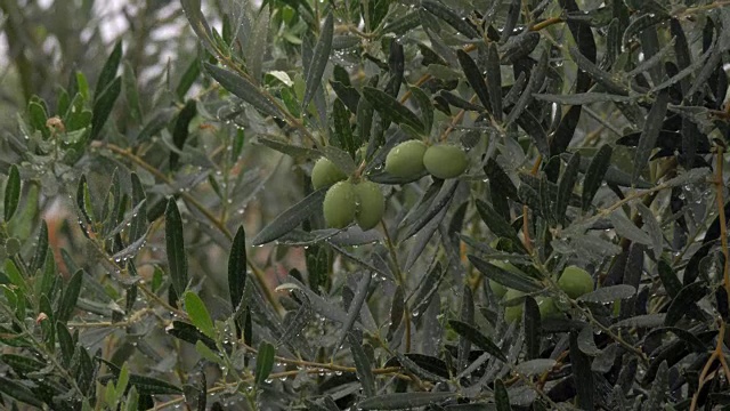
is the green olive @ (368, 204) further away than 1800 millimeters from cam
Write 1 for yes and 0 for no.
0
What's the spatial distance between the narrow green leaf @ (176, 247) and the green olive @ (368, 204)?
They're about 130 millimeters apart.
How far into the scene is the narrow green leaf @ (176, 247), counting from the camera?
The camera is 907 millimeters from the narrow green leaf @ (176, 247).
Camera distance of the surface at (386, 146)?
Estimated at 854 millimeters.
